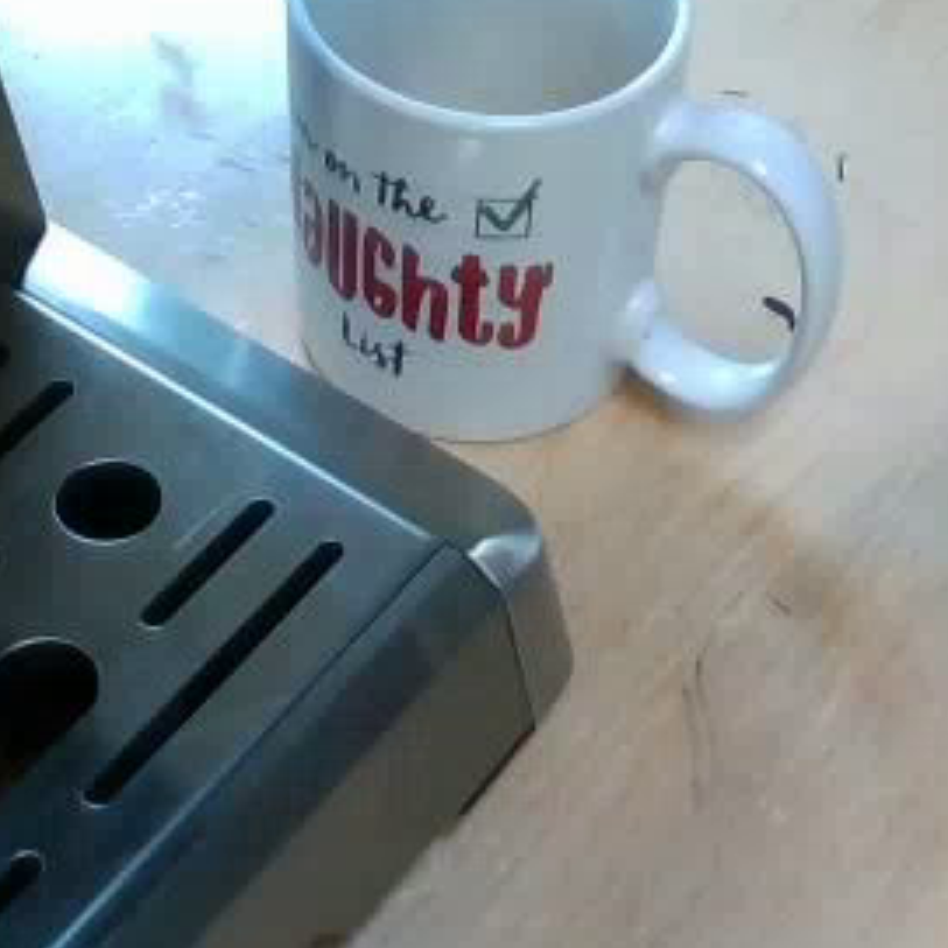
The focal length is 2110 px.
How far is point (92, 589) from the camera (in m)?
0.37
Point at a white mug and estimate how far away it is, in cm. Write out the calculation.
Location: (453, 218)
Edges: (291, 165), (791, 134)
Size in the image = sqrt((791 - 291)^2 + (165 - 134)^2) = 501 px
Actual size: about 10.1 cm
Distance from the camera = focal length * actual size / size in the image = 2110 * 10.1 / 501 = 42.5 cm
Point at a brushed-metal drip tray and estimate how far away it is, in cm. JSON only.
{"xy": [26, 659], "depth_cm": 36.2}
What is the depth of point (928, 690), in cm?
44.2
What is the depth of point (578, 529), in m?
0.46
